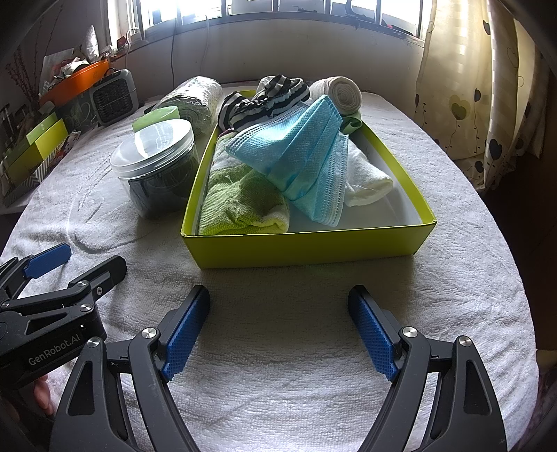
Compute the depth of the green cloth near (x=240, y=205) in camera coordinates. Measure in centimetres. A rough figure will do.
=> Roughly 11 centimeters.
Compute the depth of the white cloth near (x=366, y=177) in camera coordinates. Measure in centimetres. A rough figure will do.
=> Roughly 15 centimeters.
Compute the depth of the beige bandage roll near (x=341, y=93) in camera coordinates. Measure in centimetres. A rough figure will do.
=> Roughly 18 centimeters.
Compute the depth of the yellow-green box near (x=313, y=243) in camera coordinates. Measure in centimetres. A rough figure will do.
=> Roughly 11 centimeters.
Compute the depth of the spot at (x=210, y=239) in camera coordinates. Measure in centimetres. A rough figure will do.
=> Roughly 10 centimeters.
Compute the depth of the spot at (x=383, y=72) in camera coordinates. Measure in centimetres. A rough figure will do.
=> Roughly 42 centimeters.
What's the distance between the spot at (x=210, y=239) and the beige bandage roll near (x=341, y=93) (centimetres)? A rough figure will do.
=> Roughly 20 centimeters.
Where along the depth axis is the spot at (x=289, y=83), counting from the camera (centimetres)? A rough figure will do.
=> Roughly 14 centimeters.
